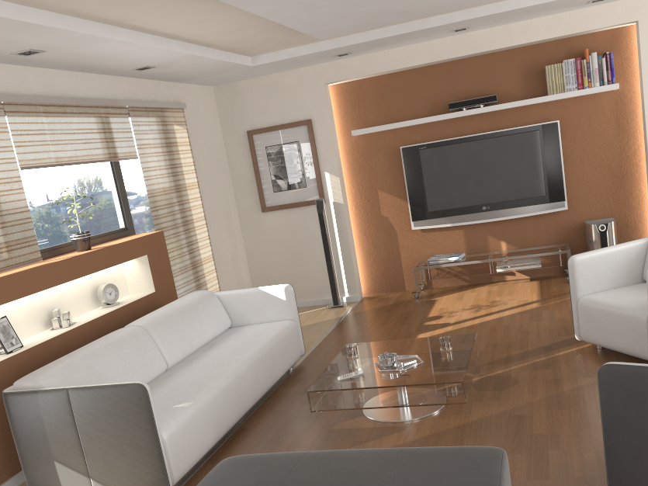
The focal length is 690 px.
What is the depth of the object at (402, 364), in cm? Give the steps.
Endpoints: (375, 363), (422, 363)
Actual size ≈ 28.7 cm
Size in pixels = 422 - 375 = 47 px
Depth = focal length × actual size / size in pixels = 690 × 28.7 / 47 = 421.3 cm
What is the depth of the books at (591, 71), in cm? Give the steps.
Endpoints: (590, 56), (593, 87)
Actual size ≈ 30.0 cm
Size in pixels = √((593 - 590)² + (87 - 56)²) = 31 px
Depth = focal length × actual size / size in pixels = 690 × 30.0 / 31 = 667.7 cm
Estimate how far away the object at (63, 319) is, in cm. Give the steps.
Endpoints: (51, 322), (73, 322)
Actual size ≈ 15.3 cm
Size in pixels = 73 - 51 = 22 px
Depth = focal length × actual size / size in pixels = 690 × 15.3 / 22 = 479.9 cm
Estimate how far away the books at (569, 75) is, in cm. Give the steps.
Endpoints: (569, 59), (572, 90)
Actual size ≈ 30.7 cm
Size in pixels = √((572 - 569)² + (90 - 59)²) = 31 px
Depth = focal length × actual size / size in pixels = 690 × 30.7 / 31 = 683.3 cm
